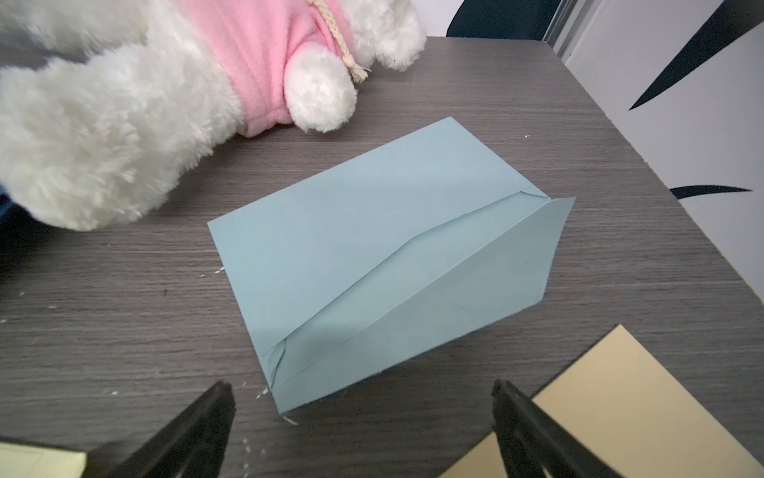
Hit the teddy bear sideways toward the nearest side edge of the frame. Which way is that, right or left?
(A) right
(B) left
(B)
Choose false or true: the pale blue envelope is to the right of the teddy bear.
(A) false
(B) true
(B)
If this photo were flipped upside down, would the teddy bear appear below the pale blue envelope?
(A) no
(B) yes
(B)
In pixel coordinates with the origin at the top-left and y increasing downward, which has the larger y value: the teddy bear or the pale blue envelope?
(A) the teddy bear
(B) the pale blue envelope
(B)
